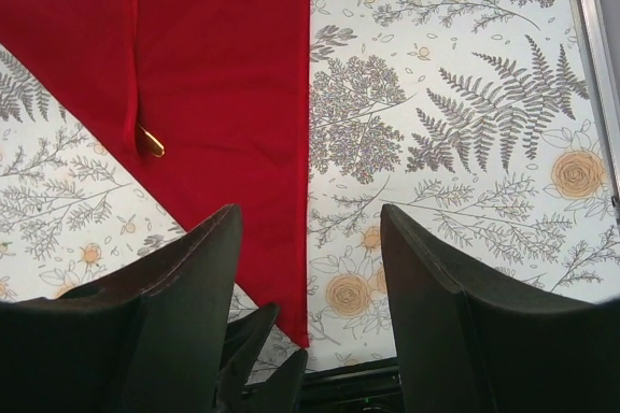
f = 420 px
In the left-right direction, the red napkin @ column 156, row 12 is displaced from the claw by 13.5 centimetres to the left.
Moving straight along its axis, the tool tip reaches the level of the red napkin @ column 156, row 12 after 24.8 centimetres.
